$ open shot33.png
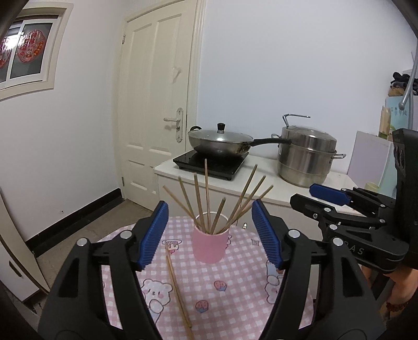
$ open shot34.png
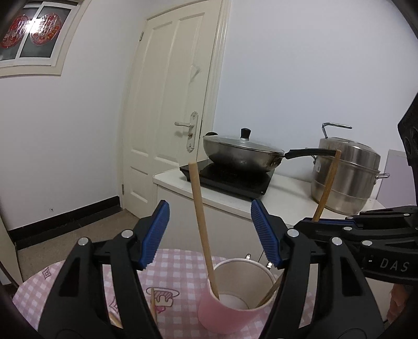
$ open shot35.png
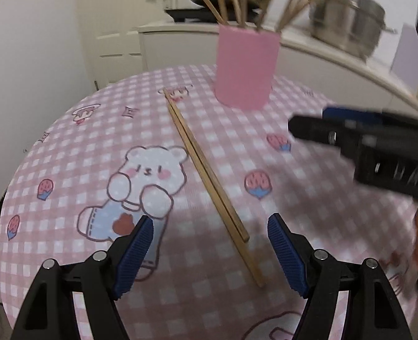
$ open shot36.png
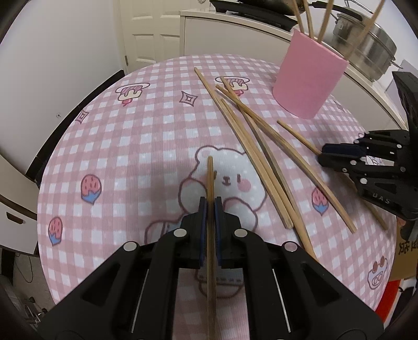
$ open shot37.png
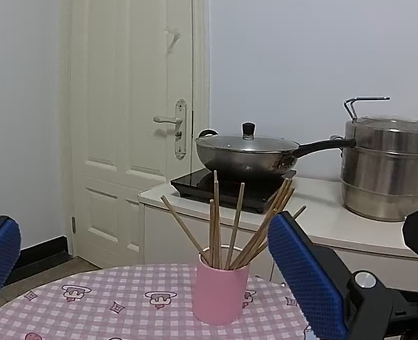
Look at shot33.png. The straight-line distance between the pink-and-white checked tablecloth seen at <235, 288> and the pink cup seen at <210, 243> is 12.1 centimetres.
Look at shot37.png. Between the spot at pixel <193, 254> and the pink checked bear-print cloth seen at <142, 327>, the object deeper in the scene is the spot at pixel <193, 254>.
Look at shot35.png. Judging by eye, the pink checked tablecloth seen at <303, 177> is 17.8 centimetres from the camera.
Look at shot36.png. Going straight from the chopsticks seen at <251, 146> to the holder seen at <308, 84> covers 11.2 centimetres.
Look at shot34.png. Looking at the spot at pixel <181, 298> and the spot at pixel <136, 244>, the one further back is the spot at pixel <181, 298>.
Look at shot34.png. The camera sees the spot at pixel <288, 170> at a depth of 78.2 centimetres.
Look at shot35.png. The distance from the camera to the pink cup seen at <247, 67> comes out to 20.2 centimetres.
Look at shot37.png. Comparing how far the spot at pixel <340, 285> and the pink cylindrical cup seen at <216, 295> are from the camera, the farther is the pink cylindrical cup seen at <216, 295>.
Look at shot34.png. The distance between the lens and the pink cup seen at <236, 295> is 18.8 centimetres.
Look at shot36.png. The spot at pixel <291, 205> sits 12.9 centimetres from the camera.
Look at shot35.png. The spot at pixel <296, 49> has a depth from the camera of 36.8 centimetres.
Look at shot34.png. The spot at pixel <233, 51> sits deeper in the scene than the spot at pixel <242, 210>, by 40.8 centimetres.
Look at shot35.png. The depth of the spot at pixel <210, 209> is 15.6 centimetres.
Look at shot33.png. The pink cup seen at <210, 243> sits 30.9 centimetres from the camera.
